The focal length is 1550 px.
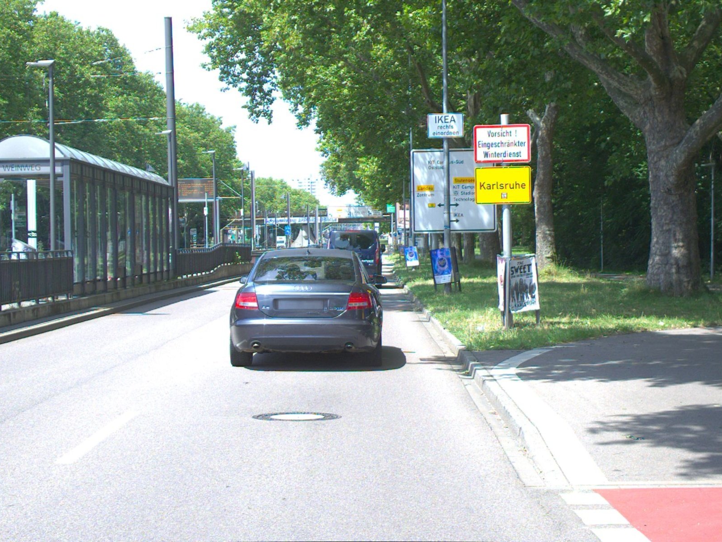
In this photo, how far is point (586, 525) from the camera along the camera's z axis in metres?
8.57

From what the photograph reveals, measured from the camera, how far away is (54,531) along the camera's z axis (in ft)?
27.0

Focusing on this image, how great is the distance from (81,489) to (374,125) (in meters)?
63.1

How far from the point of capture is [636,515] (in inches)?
353

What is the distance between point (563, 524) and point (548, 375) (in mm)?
7923

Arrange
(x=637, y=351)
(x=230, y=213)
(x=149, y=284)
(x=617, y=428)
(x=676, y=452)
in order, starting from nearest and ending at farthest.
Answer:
1. (x=676, y=452)
2. (x=617, y=428)
3. (x=637, y=351)
4. (x=149, y=284)
5. (x=230, y=213)

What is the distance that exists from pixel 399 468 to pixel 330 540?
115 inches

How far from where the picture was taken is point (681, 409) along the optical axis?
13.2 m

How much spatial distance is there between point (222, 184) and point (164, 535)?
182ft

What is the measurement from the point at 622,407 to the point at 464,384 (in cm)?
345

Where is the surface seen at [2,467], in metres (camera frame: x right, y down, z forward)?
(-2.40, 1.31, 10.35)

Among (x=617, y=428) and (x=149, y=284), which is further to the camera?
(x=149, y=284)

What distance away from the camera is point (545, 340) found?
69.8ft

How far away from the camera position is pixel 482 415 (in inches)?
543

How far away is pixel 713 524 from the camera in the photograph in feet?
28.4

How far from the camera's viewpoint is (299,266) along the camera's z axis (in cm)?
1805

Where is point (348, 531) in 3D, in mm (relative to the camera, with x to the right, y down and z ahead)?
(-69, 1382, 8266)

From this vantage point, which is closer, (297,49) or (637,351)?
(637,351)

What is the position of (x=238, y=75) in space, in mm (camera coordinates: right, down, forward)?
(-5402, -8588, 68387)

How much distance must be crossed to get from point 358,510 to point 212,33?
196ft

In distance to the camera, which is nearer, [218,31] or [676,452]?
[676,452]

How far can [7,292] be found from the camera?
24582 mm

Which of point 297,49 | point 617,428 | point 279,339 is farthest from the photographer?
point 297,49
